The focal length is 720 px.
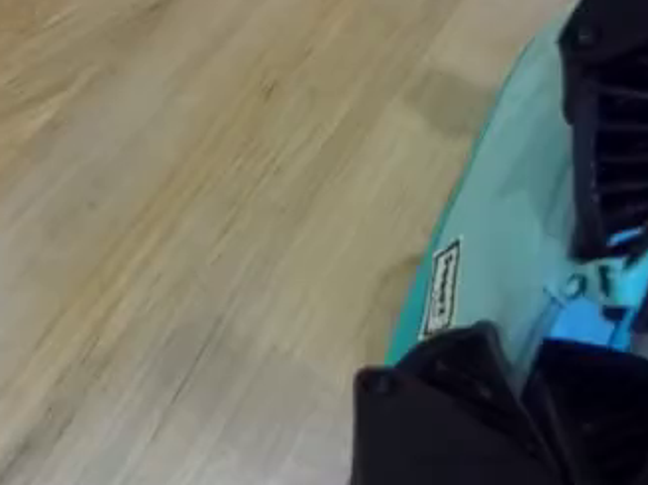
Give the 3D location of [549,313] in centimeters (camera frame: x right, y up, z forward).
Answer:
(5.7, -1.8, 17.9)

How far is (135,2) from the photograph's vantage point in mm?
389

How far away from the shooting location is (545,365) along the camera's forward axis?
17.7 cm

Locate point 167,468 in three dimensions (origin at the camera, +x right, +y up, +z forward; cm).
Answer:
(-5.6, -8.1, 25.5)

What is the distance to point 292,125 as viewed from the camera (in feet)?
1.114

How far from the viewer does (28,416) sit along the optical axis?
0.268 metres

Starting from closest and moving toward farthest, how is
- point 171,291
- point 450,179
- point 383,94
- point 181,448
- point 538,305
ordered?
point 538,305 < point 181,448 < point 171,291 < point 450,179 < point 383,94

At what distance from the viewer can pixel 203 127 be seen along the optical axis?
1.119 feet

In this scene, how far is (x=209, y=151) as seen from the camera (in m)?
0.333

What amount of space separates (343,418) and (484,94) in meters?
0.173

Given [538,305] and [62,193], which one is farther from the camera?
[62,193]

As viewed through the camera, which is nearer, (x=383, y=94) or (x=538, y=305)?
(x=538, y=305)

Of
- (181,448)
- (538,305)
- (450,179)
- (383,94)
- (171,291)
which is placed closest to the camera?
(538,305)

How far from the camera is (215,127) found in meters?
0.341

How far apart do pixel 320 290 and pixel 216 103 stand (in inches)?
4.46

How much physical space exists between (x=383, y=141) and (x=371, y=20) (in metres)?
0.080

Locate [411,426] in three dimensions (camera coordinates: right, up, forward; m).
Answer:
(0.018, -0.037, 0.144)

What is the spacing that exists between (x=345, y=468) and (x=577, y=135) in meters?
0.144

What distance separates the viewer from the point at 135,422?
0.868 ft

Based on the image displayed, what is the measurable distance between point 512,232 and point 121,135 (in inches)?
8.23

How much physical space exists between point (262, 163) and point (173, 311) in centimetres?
8.1

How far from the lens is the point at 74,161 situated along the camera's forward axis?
33.3cm

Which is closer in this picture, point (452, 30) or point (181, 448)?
point (181, 448)
